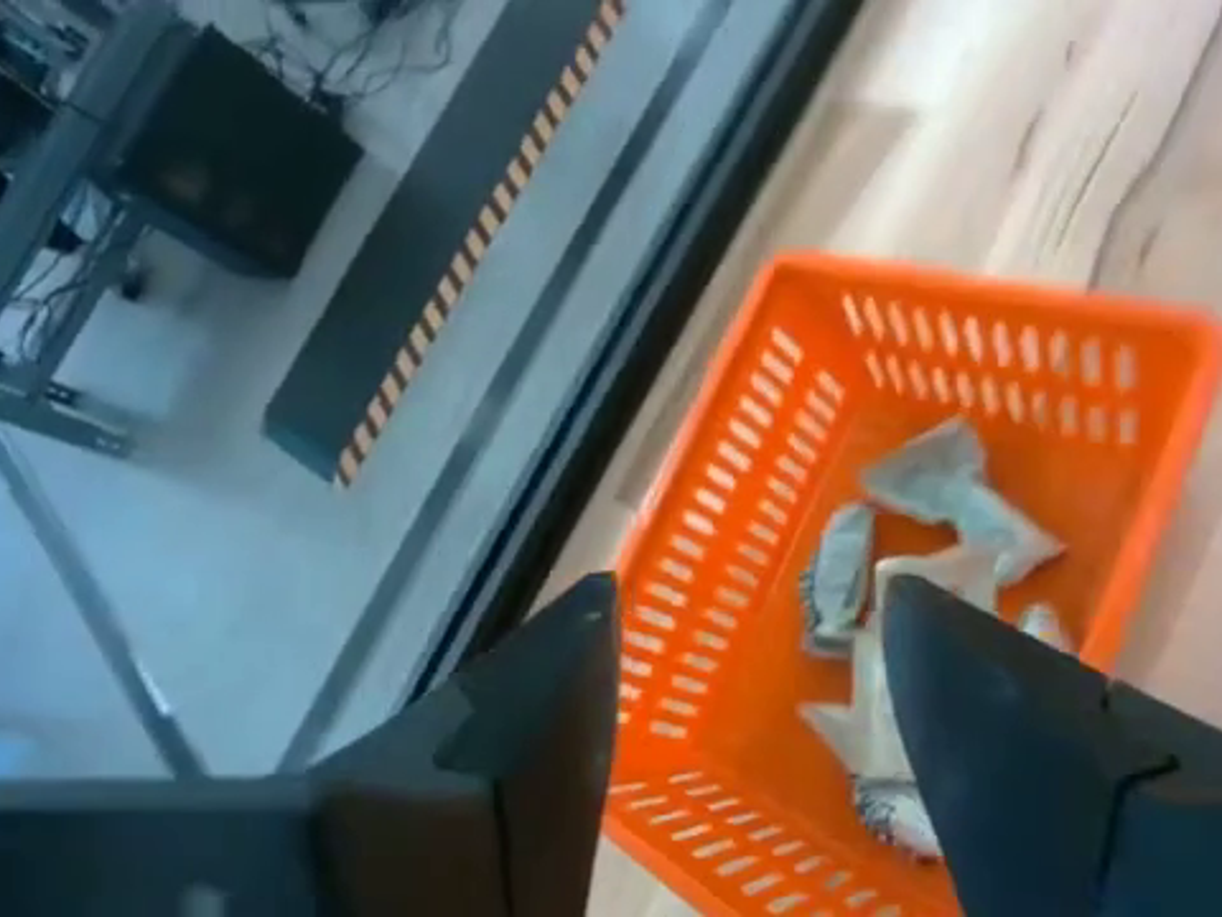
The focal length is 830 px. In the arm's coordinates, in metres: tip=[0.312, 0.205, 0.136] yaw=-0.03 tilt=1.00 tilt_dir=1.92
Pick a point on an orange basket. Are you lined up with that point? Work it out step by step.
Orange basket: pixel (871, 347)
Spot straight below the gripper: (978, 771)
Error right in the image ≈ -0.001 m
Error up in the image ≈ 0.107 m
Image right, in the arm's axes = (cos(yaw), sin(yaw)) = (cos(-0.03), sin(-0.03)) = (1.000, -0.030)
Image up, in the arm's axes = (-sin(yaw), cos(yaw)) = (0.030, 1.000)
Move = error right × image right + error up × image up = -0.001 × (1.000, -0.030) + 0.107 × (0.030, 1.000) = (0.002, 0.107) m
Goal = tip + move = (0.312, 0.205) + (0.002, 0.107) = (0.314, 0.312) m
Length of the move = √(0.002² + 0.107²) = 0.107 m
Lined up (within 0.02 m)? 0.107 ≥ 0.02, so no
